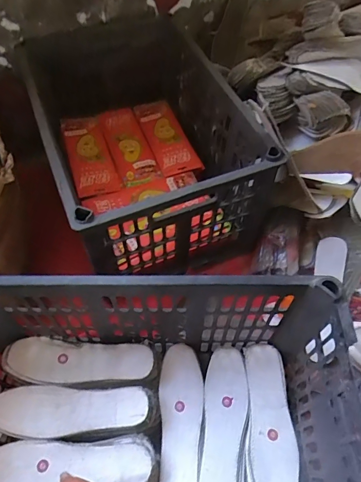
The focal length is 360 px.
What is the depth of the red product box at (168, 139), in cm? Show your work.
Opposite edges: (151, 102), (184, 172)
Physical span ≈ 18.7 cm
Span in the image = √((184 - 151)² + (172 - 102)²) = 77 px
Distance = focal length · physical span / span in the image = 360 · 18.7 / 77 = 87.4 cm
